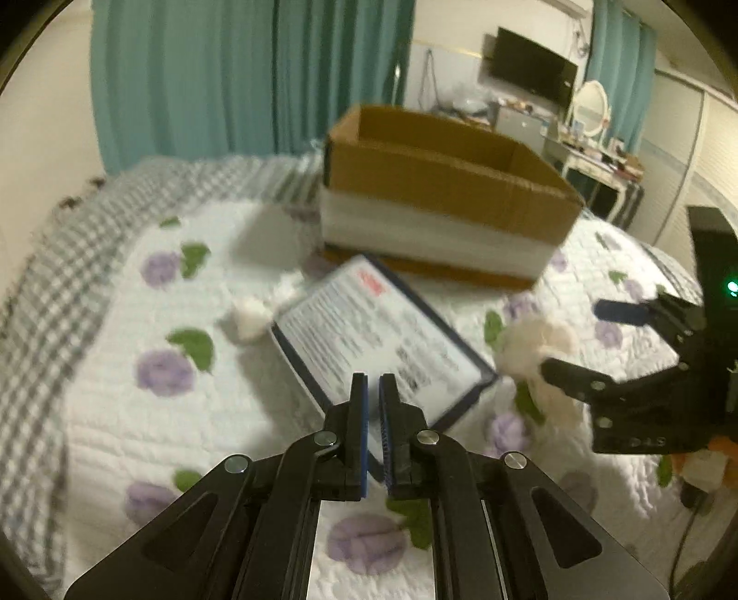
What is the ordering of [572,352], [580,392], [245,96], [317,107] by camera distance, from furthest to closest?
[317,107] > [245,96] > [572,352] > [580,392]

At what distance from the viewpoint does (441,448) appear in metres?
0.064

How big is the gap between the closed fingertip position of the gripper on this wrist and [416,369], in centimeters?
2.6

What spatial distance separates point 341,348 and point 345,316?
1.8cm

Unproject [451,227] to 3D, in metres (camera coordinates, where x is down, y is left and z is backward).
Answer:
(-0.063, -0.065, -0.203)

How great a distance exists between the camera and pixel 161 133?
61.5cm

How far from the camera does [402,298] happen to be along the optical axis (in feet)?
0.515

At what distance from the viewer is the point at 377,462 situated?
0.375ft

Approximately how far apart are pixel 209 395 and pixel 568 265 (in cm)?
38.7

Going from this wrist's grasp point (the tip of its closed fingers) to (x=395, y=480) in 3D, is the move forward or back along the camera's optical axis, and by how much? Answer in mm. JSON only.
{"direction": "back", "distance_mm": 72}

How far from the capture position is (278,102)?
148.3 cm

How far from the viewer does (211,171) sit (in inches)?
14.72

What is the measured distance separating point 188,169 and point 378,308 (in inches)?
18.89

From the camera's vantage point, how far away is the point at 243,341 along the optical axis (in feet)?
0.640

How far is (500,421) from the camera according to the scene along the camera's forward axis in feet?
0.580

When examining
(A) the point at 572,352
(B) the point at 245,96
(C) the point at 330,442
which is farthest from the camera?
(B) the point at 245,96

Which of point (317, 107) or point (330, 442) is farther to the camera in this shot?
point (317, 107)

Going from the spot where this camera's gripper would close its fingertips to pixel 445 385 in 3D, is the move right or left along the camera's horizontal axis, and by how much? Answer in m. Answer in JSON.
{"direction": "right", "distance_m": 0.038}

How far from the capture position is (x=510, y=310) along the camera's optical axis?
24.1 centimetres

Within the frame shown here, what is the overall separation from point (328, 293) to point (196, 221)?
0.195m

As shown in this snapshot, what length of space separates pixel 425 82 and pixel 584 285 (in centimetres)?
191.8

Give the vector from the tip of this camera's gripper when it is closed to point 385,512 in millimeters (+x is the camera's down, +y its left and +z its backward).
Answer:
(81, -11, -4)

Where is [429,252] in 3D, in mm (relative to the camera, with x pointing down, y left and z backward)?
(-47, -51, -225)

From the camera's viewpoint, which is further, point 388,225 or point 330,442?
point 388,225

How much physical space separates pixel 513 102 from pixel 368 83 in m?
1.001

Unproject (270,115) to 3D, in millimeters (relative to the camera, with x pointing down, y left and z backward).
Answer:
(-1310, 644, -1498)

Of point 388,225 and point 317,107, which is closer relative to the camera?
point 388,225
